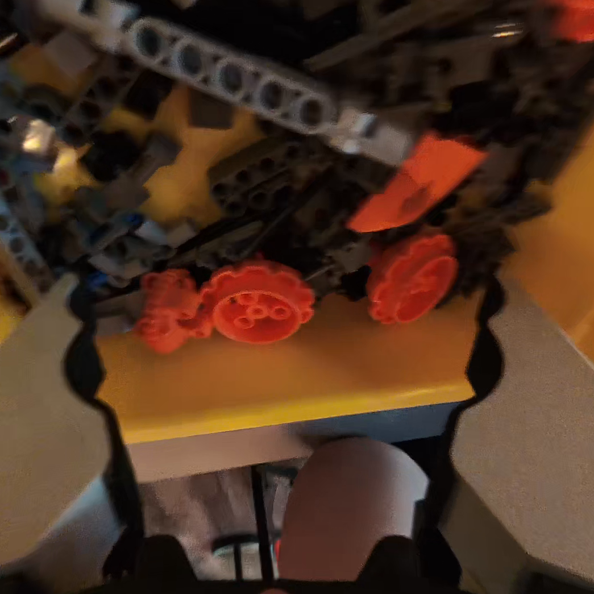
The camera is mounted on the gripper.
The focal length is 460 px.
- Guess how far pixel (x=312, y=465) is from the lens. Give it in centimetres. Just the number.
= 32.0
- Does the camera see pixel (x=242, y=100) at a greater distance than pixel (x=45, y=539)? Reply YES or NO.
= YES
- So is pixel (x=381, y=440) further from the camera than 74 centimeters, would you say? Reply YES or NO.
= NO
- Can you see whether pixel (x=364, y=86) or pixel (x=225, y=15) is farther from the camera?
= pixel (x=364, y=86)
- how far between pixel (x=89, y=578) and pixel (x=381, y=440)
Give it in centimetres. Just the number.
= 30.1
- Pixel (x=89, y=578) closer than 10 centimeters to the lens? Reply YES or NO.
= YES
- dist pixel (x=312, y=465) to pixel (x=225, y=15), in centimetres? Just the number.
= 29.0
